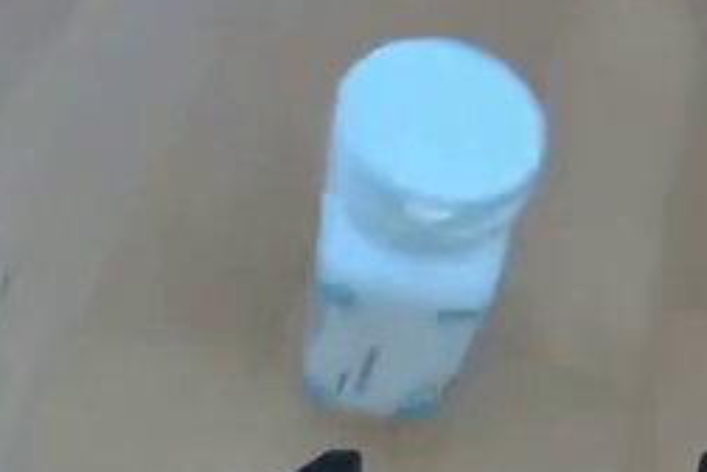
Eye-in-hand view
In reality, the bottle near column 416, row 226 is 0.04 meters wide.
